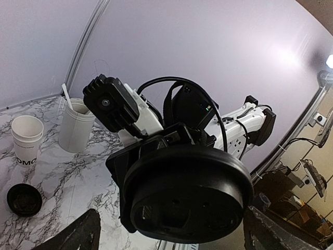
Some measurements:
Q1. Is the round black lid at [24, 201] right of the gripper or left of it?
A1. I'm going with left.

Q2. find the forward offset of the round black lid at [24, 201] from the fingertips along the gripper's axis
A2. 134 millimetres forward.

